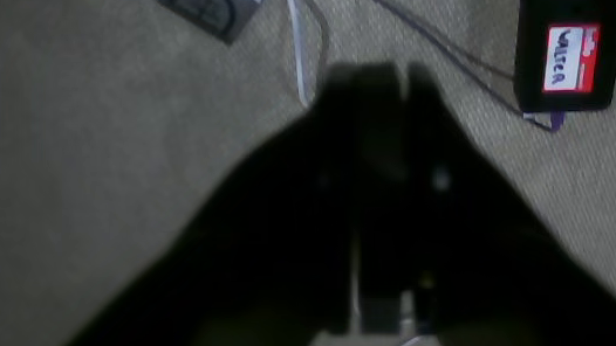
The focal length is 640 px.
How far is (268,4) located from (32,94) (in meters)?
0.323

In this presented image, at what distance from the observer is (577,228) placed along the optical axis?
35.08 inches

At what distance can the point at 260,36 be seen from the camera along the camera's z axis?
0.720 meters

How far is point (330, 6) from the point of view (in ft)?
2.272

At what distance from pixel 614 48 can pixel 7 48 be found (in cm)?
67.5

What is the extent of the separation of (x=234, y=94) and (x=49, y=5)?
22.4 cm

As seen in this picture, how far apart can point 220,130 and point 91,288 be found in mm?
372

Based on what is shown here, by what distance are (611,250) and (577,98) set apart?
37.5cm

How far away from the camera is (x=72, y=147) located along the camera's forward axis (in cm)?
85.0

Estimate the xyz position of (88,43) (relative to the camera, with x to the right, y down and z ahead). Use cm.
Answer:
(-25.0, -15.0, 75.5)

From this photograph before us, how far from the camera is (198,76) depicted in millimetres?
760

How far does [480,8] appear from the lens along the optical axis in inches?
26.43

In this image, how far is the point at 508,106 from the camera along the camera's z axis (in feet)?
2.513

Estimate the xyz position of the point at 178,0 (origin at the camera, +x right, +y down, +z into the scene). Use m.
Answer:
(-0.132, -0.180, 0.670)

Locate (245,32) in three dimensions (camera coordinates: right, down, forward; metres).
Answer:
(-0.068, -0.159, 0.719)

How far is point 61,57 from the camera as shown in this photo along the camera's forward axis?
769 millimetres

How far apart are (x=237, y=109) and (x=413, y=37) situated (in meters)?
0.230

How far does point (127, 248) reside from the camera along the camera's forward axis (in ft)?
3.095
